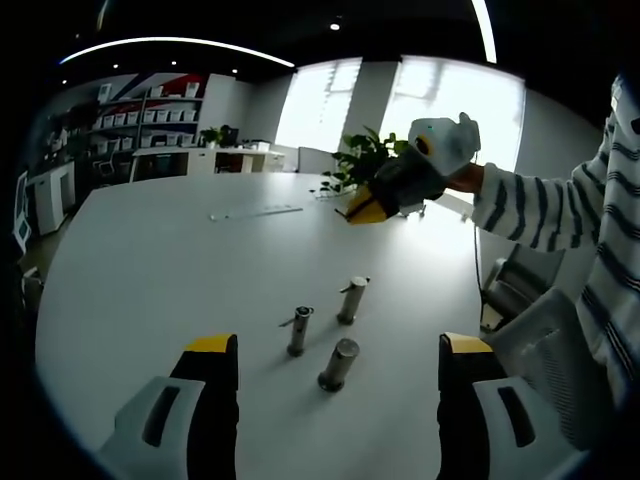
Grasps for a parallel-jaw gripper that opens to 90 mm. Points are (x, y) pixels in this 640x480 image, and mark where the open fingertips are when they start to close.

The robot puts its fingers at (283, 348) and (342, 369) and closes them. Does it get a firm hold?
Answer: No

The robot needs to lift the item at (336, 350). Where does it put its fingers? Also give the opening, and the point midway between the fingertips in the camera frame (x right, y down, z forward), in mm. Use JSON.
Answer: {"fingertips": [[313, 363], [362, 367]], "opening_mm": 45, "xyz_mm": [4, 108, 169]}

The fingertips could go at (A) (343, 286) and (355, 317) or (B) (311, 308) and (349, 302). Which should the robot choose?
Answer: A

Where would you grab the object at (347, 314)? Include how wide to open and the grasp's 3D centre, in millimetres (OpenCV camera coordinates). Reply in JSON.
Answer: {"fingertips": [[337, 295], [364, 309]], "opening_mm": 38, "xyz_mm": [21, 71, 256]}

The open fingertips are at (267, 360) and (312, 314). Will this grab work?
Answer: Yes

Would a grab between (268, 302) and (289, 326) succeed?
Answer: No

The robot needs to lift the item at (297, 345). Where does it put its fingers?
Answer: [[285, 319], [305, 349]]

